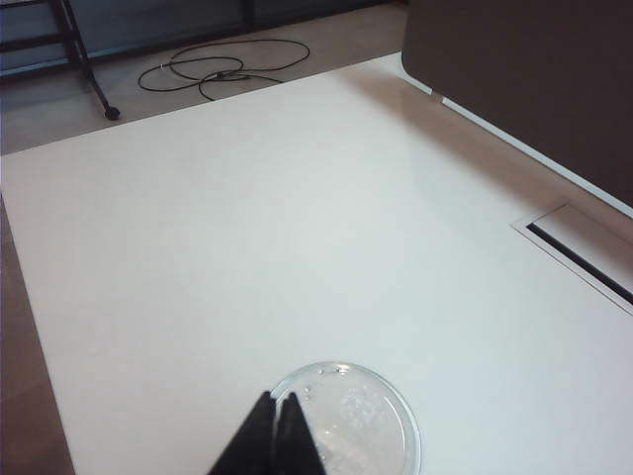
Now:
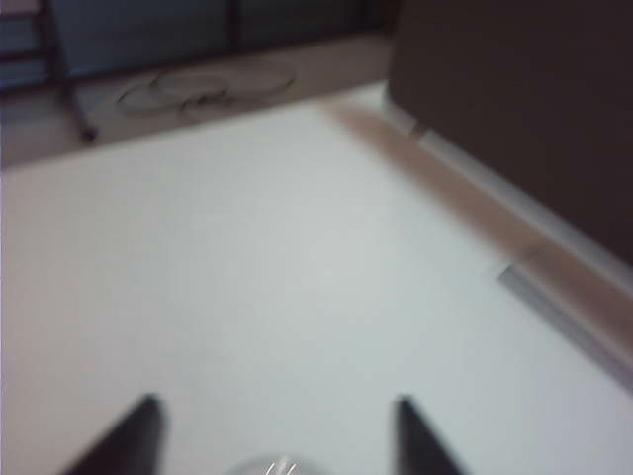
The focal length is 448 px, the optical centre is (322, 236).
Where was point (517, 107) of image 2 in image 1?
[535, 65]
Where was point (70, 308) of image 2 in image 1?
[105, 271]
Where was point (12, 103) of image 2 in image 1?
[34, 87]
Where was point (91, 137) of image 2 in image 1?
[114, 115]
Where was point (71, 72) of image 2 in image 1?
[88, 55]
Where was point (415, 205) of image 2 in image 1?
[433, 169]
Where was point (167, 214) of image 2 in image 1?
[191, 183]
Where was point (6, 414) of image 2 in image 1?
[51, 366]
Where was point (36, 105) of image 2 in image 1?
[57, 88]
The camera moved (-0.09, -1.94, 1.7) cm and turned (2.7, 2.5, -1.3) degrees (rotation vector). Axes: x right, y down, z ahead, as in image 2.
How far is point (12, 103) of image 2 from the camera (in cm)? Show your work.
Match in image 1: (34, 87)
Lens distortion: small
Without the rotation = (34, 87) rotated by (-2.7, -2.5, 1.3) degrees = (14, 99)
Disparity in y = 99 − 103 = -4 px, too small to triangulate
Depth ≈ 221.5 cm
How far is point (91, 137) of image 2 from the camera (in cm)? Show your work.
Match in image 1: (114, 115)
Lens distortion: small
Without the rotation = (114, 115) rotated by (-2.7, -2.5, 1.3) degrees = (95, 130)
Disparity in y = 130 − 137 = -7 px, too small to triangulate
Depth ≈ 202.8 cm
